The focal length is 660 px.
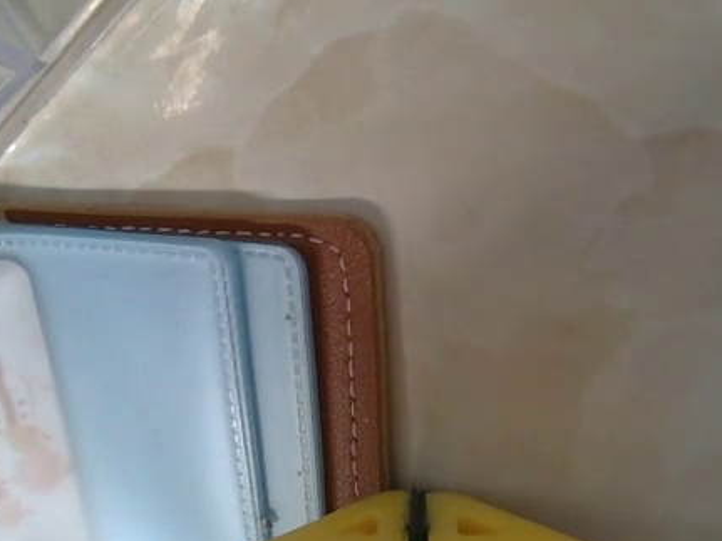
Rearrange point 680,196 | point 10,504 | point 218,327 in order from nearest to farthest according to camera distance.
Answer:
point 680,196 < point 218,327 < point 10,504

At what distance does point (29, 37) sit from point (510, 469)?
88mm

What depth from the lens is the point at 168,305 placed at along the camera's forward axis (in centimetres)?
9.1

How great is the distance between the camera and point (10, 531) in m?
0.113

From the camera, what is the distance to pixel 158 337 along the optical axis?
9.3cm

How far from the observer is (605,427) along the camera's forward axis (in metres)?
0.079

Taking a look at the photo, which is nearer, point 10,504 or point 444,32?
point 444,32

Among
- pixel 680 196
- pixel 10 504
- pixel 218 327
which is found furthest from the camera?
pixel 10 504

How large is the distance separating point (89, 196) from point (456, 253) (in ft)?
0.179

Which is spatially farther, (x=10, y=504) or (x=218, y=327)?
(x=10, y=504)

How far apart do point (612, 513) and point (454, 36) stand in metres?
0.062

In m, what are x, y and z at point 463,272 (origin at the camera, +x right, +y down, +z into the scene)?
(0.013, 0.000, 0.080)

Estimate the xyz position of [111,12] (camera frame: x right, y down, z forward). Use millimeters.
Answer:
(-32, -33, 88)

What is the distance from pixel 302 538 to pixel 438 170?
0.046 metres

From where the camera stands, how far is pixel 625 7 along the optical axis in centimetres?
6.5

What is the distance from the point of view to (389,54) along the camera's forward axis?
7.6 cm

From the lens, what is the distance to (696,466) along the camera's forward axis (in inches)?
3.00

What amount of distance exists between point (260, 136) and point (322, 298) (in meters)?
0.022

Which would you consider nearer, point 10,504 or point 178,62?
point 178,62

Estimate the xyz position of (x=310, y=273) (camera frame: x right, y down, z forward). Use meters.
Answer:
(-0.006, 0.000, 0.086)

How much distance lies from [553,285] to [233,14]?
0.051 meters

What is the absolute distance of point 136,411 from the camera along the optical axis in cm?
9.7

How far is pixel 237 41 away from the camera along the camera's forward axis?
8.3cm
